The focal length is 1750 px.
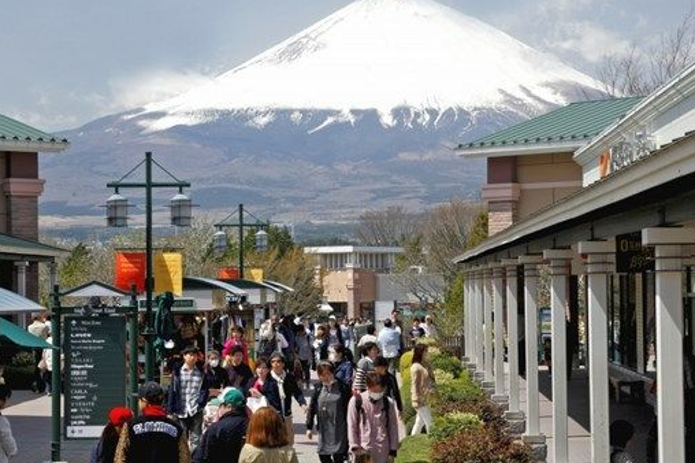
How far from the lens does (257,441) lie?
13225mm

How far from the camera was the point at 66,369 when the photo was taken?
2253 cm

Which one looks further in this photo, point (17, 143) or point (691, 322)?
point (17, 143)

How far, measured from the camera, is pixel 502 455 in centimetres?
1541

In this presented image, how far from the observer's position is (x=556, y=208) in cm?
1695

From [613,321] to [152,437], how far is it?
1056 inches

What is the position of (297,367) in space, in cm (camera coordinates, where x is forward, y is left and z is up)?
(3169, 91, -247)

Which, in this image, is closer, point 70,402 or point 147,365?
point 70,402

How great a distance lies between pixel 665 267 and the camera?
13006mm

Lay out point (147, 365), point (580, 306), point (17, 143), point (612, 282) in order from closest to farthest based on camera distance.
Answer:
point (147, 365)
point (612, 282)
point (17, 143)
point (580, 306)

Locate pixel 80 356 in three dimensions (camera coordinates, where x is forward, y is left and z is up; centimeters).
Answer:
(2264, 347, -162)

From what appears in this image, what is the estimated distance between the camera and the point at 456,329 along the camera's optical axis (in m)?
61.9

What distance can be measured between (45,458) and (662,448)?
13931mm

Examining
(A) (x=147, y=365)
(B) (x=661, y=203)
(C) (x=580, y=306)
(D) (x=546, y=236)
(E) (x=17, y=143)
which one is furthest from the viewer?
(C) (x=580, y=306)

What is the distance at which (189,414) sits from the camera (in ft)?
72.4

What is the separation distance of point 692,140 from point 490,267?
24018mm

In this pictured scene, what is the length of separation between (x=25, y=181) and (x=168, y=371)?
21.0 meters

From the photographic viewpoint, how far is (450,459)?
15462 mm

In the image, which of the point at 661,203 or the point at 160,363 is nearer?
the point at 661,203

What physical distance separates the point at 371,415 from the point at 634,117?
48.5ft

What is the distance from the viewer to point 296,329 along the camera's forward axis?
39.1m

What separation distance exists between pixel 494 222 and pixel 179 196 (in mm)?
19095

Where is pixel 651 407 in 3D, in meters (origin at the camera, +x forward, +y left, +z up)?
(30.35, -5.29, -3.05)
